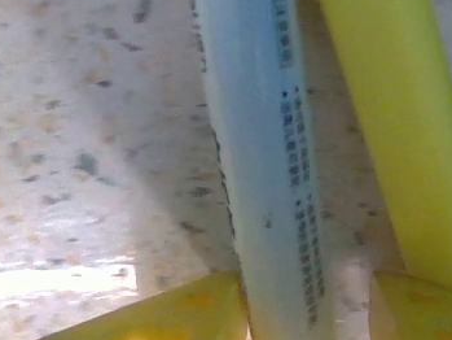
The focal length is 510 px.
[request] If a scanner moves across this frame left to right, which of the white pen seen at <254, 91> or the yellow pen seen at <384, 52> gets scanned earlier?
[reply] the white pen
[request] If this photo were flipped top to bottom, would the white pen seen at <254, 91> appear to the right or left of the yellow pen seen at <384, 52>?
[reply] left
